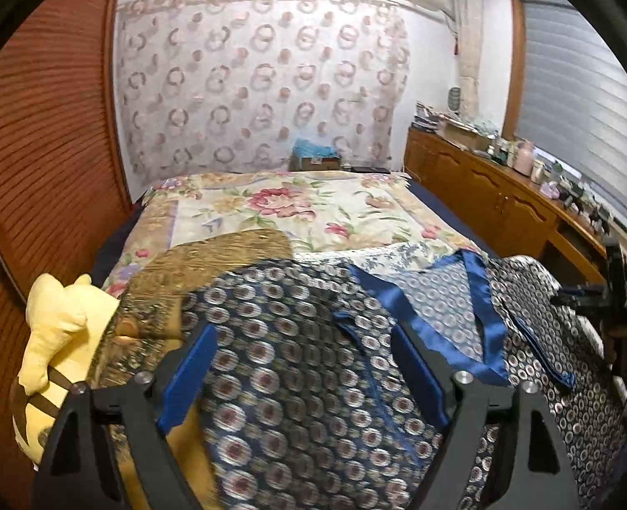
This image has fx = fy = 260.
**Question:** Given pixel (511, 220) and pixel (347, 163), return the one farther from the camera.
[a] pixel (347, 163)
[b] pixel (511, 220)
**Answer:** [a] pixel (347, 163)

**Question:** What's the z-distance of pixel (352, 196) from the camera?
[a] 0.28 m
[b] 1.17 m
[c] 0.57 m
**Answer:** [b] 1.17 m

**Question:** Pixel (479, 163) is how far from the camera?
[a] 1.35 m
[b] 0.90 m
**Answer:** [a] 1.35 m

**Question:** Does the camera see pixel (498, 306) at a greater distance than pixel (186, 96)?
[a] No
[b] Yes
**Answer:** [a] No

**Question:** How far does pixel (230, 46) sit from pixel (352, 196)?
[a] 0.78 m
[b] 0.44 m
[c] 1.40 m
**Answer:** [c] 1.40 m

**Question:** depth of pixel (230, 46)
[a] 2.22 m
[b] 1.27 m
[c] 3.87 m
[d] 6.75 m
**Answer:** [b] 1.27 m

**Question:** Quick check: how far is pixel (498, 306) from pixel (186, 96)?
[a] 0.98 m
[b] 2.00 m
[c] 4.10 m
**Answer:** [b] 2.00 m

